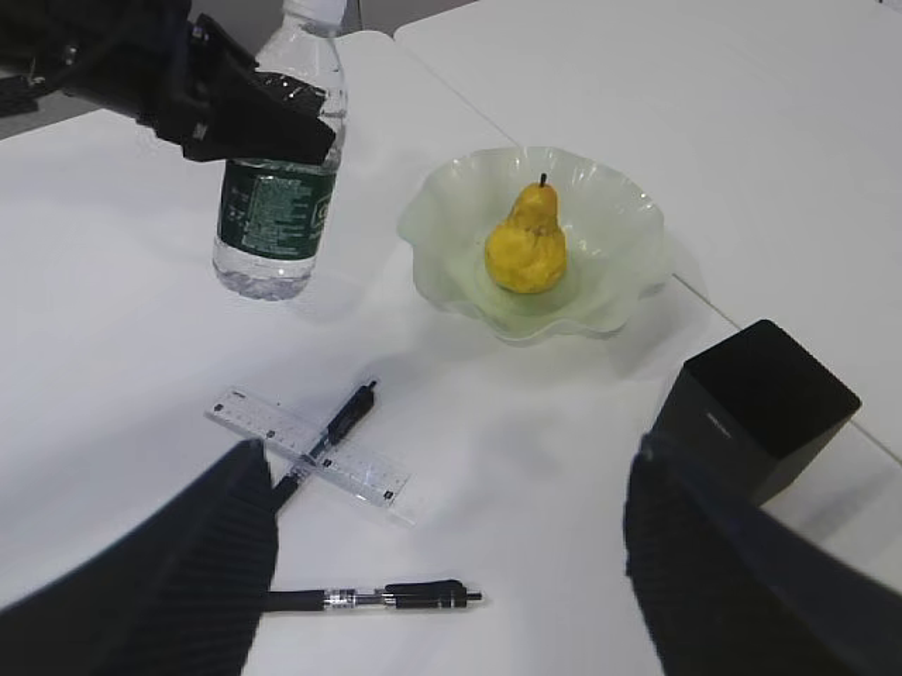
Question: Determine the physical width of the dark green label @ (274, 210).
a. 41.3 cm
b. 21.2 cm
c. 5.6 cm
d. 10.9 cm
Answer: c

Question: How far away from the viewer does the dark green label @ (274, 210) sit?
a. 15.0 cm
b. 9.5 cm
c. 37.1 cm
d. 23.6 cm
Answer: c

